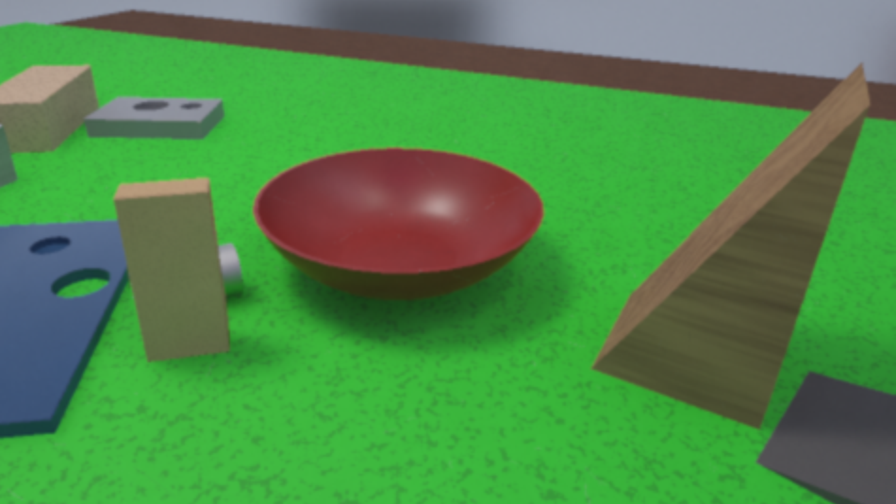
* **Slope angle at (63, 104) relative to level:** 90 degrees
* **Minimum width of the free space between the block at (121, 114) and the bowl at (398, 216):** 22.7 cm
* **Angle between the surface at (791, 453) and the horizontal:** 11 degrees
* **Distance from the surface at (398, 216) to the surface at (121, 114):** 36.0 cm
